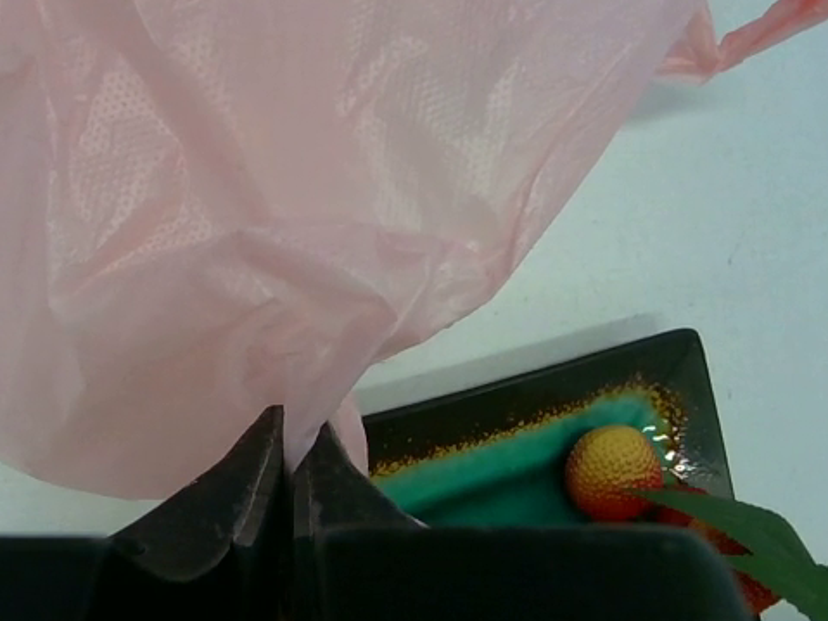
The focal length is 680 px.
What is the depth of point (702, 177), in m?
0.345
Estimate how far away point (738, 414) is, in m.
0.341
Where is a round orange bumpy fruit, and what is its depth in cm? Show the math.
Location: (614, 460)
Opposite edges: (566, 473), (661, 473)
Apparent size = 661 - 566 = 95 px
Real size ~ 3.8 cm
Distance = focal length * real size / apparent size = 680 * 3.8 / 95 = 27.2 cm
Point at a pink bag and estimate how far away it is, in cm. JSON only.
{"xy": [130, 180], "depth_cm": 21.8}
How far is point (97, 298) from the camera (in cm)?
21.0
